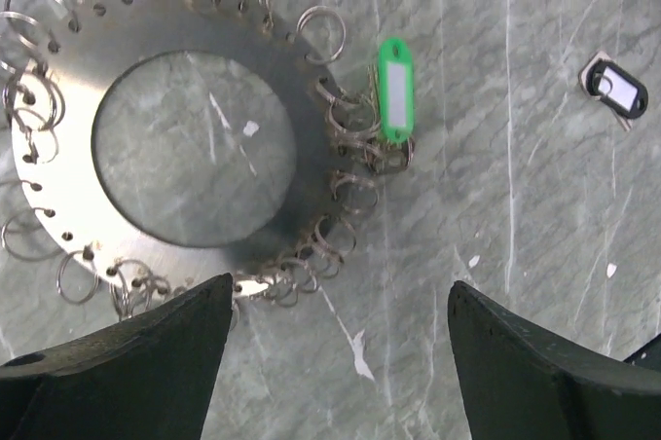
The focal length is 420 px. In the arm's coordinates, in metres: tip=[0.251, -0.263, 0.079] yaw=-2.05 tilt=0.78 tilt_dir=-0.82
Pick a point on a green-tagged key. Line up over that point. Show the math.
Green-tagged key: at (395, 68)
Going straight down, the gripper lands at: (302, 250)
Offset right in the image: about 0.043 m
Offset up in the image: about 0.089 m
Image right, in the arm's axes = (cos(yaw), sin(yaw)) = (cos(-2.05), sin(-2.05)) = (-0.461, -0.887)
Image up, in the arm's axes = (-sin(yaw), cos(yaw)) = (0.887, -0.461)
Move = offset right * image right + offset up * image up = 0.043 * (-0.461, -0.887) + 0.089 * (0.887, -0.461) = (0.059, -0.079) m
Target = tip + move = (0.251, -0.263) + (0.059, -0.079) = (0.310, -0.342) m
Length of the move = sqrt(0.059^2 + (-0.079)^2) = 0.099 m
Lined up before the move (within 0.02 m)? 0.099 >= 0.02, so no
